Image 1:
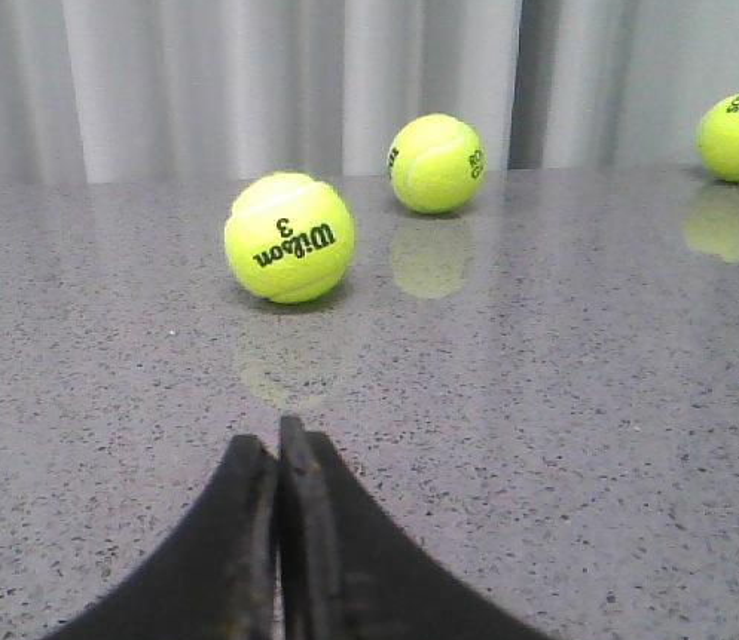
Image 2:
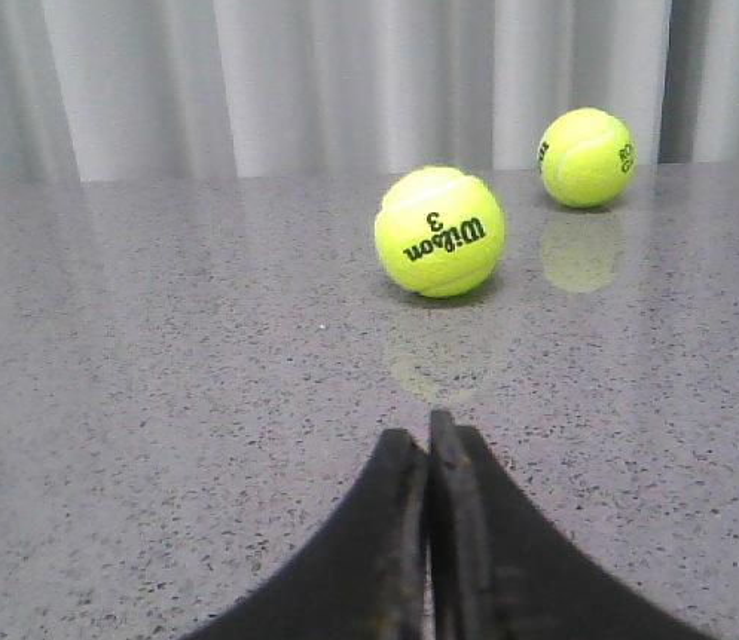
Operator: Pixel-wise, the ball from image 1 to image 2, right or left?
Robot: right
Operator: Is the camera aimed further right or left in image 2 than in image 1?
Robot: left
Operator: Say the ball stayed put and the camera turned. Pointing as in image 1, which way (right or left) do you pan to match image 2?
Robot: left
